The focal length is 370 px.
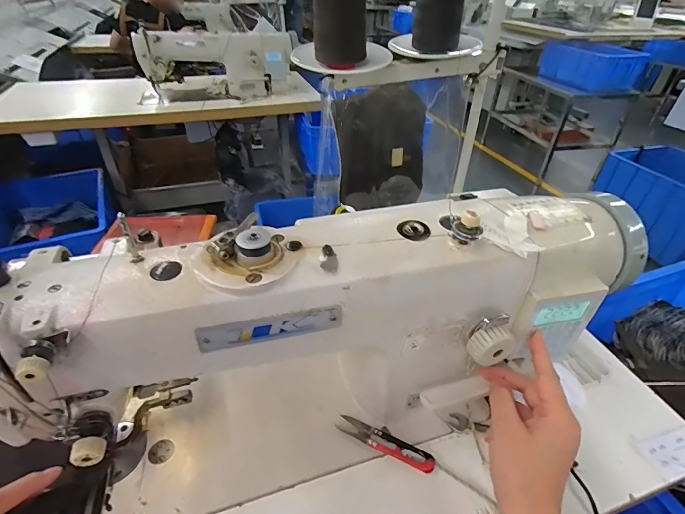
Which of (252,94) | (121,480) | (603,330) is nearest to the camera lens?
(121,480)

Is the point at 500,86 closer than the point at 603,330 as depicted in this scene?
No

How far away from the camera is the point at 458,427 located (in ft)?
1.338

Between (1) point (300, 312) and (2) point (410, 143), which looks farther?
(2) point (410, 143)

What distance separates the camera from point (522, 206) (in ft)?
1.200

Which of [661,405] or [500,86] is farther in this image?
[500,86]

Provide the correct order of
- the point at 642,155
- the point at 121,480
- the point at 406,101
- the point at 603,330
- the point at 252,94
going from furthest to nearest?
the point at 642,155
the point at 252,94
the point at 603,330
the point at 406,101
the point at 121,480

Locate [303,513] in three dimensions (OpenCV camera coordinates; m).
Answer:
(-0.037, 0.241, 0.345)

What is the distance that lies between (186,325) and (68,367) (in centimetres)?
8.0

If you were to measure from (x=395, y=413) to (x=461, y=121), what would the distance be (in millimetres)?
445

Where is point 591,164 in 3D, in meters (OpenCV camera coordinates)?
(1.532, -0.567, 2.262)

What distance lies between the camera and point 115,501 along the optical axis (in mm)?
343

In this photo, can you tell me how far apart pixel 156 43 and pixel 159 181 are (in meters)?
0.577

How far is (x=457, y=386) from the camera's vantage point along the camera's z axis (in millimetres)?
374

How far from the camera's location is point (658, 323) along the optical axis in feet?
2.312

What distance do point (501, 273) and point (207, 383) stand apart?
352mm

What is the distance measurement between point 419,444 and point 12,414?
1.160ft

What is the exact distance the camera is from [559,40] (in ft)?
7.079

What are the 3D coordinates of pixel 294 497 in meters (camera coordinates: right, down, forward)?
(-0.047, 0.232, 0.353)

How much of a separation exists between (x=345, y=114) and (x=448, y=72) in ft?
0.507

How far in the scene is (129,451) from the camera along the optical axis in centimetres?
37.4

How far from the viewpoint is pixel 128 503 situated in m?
0.341

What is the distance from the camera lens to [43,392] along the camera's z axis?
250mm
